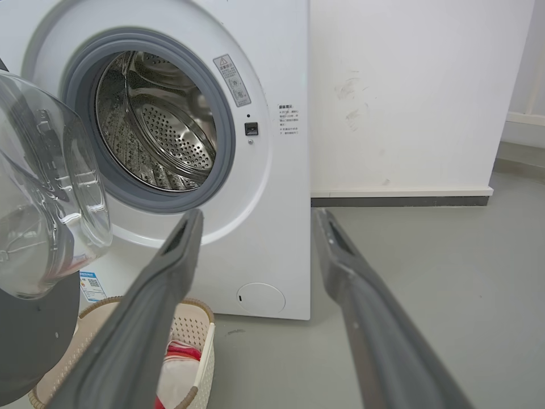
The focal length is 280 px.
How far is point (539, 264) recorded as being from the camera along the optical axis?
2.681 ft

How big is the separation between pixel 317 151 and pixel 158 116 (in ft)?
1.897

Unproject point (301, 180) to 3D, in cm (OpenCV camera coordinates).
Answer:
(4.7, -4.2, 48.9)

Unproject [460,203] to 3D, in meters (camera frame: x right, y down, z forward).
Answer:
(0.714, -0.004, 1.111)

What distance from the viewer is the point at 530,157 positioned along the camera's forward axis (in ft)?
4.315

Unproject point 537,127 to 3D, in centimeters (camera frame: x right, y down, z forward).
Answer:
(123.9, -36.0, 134.7)

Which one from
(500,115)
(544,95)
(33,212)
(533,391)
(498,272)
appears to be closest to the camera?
(33,212)

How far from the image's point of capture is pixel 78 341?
53.4 centimetres

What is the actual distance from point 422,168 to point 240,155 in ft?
2.713

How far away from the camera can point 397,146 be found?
1.035 metres

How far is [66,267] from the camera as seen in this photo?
0.299 m

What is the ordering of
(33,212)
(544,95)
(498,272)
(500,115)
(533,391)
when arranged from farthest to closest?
(544,95), (500,115), (498,272), (533,391), (33,212)

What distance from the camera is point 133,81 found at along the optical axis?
825 mm

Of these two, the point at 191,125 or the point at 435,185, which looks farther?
the point at 435,185

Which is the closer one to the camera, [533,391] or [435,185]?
[533,391]

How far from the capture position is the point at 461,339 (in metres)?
0.640

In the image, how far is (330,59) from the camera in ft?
3.024

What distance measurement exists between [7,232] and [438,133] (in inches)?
45.24

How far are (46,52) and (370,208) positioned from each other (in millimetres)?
1089

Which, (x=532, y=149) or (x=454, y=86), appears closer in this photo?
(x=454, y=86)

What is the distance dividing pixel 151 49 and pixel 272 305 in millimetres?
565

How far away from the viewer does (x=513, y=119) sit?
134.1cm

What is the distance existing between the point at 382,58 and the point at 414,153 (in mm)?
346
